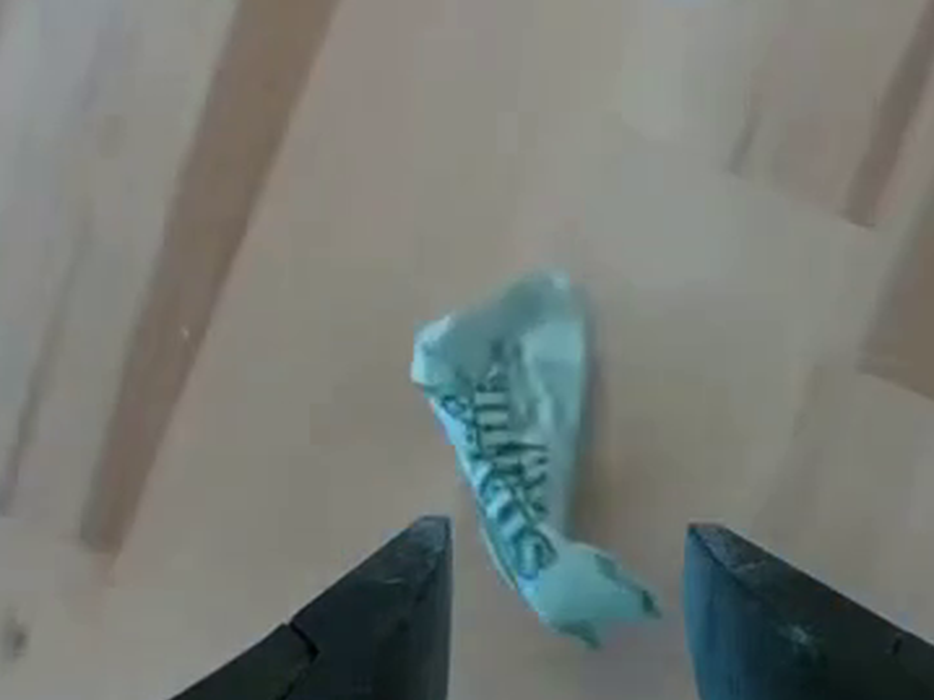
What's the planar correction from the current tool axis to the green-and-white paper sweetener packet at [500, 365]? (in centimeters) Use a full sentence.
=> To center the green-and-white paper sweetener packet at [500, 365] on the tool axis, the gripper moves 1.0 cm left and 2.1 cm up.
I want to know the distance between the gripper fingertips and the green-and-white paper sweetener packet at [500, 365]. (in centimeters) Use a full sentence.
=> Right now, the green-and-white paper sweetener packet at [500, 365] is 3.3 cm from the gripper tips.
